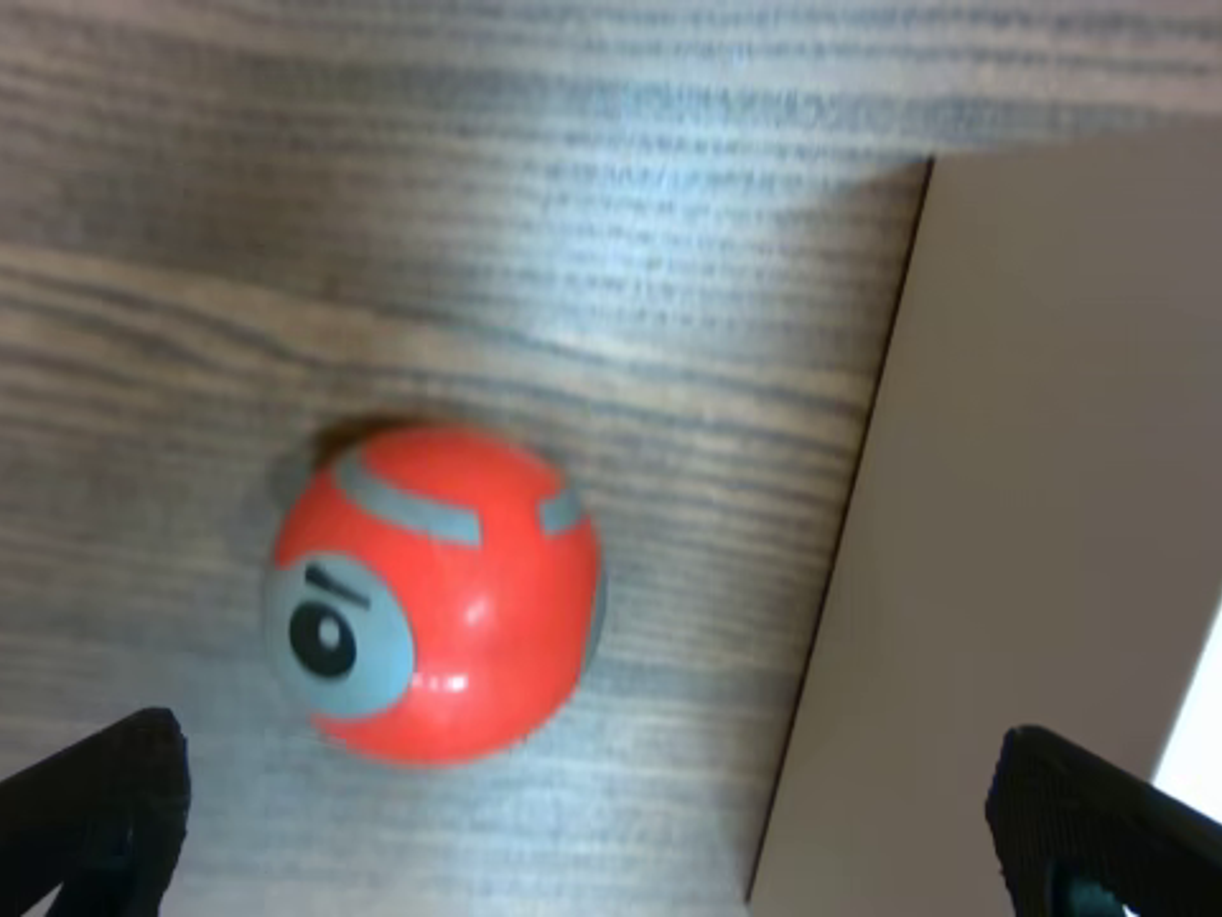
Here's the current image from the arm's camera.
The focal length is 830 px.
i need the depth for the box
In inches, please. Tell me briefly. Approximately 5 inches.
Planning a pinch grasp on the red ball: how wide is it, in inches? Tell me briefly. The red ball: about 2 inches.
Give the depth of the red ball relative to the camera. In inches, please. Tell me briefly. Approximately 5 inches.
